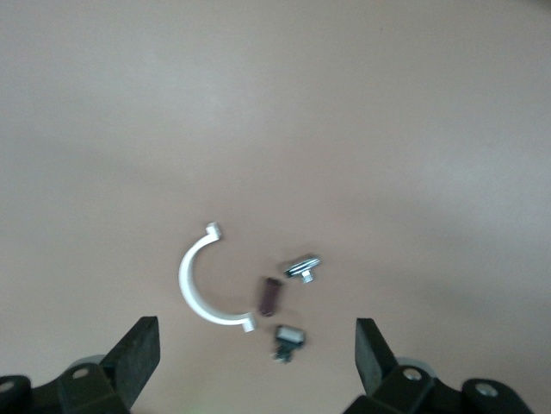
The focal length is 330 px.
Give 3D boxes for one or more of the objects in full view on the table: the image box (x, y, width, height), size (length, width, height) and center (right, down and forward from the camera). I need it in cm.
silver metal T-shaped part: [283, 254, 38, 30]; [5.0, 4.8, 1.9]; [4.5, 9.9, 56.5] cm
dark brown cylinder: [258, 278, 25, 39]; [6.3, 2.8, 2.5]; [-0.9, 15.3, 57.7] cm
black and silver connector: [274, 325, 32, 38]; [6.7, 5.0, 3.2]; [2.5, 24.5, 58.5] cm
white curved handle: [179, 223, 77, 109]; [20.0, 10.1, 2.0]; [-11.3, 13.5, 58.6] cm

